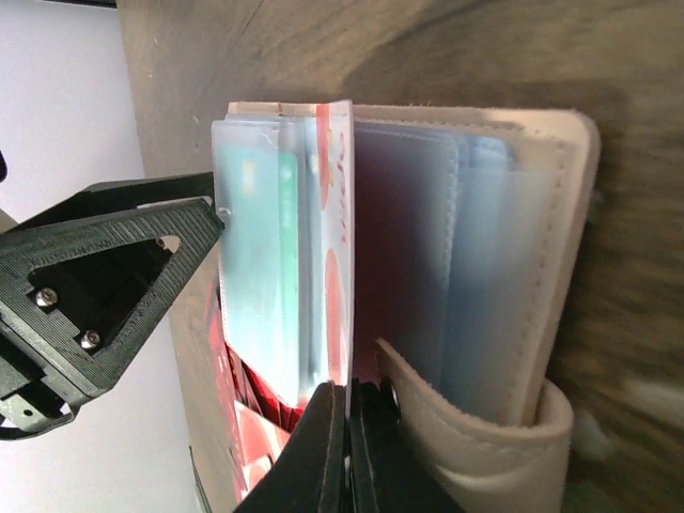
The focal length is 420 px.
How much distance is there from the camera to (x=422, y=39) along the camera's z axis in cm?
8.1

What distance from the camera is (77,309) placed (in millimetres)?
156

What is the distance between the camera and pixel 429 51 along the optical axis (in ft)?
0.263

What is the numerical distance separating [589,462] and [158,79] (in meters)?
0.405

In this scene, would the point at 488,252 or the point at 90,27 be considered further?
the point at 90,27

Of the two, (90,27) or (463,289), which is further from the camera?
(90,27)

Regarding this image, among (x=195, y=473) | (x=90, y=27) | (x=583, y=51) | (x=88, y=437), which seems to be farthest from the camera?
(x=195, y=473)

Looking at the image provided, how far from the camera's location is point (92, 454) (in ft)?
2.156

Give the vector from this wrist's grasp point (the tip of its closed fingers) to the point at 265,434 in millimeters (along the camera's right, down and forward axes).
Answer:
(-37, 51, 103)

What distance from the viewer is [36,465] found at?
24.52 inches

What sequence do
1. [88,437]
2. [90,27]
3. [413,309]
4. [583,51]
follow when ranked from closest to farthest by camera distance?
[583,51] < [413,309] < [90,27] < [88,437]

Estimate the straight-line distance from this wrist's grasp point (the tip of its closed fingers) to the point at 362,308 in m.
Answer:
0.023

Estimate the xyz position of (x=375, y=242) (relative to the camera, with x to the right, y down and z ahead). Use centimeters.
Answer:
(0.8, -0.3, 9.5)

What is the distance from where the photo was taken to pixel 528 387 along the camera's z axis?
6.7 cm

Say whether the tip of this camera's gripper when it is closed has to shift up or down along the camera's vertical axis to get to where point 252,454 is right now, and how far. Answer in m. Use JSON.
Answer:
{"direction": "down", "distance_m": 0.070}

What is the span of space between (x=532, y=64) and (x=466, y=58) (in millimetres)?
14

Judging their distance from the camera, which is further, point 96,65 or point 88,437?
point 88,437

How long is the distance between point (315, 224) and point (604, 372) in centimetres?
7.6

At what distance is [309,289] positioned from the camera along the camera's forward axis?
0.124 m

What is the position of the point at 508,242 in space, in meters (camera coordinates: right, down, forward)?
(0.027, -0.002, 0.066)

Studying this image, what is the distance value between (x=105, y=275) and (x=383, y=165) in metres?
0.139

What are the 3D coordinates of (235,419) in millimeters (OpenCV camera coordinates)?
(-64, 100, 254)

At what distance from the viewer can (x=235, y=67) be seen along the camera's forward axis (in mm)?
180

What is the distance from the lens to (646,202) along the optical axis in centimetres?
5.2

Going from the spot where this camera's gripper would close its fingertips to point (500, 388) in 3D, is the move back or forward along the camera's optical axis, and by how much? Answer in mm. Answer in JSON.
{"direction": "back", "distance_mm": 24}

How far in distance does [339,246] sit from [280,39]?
0.083 metres
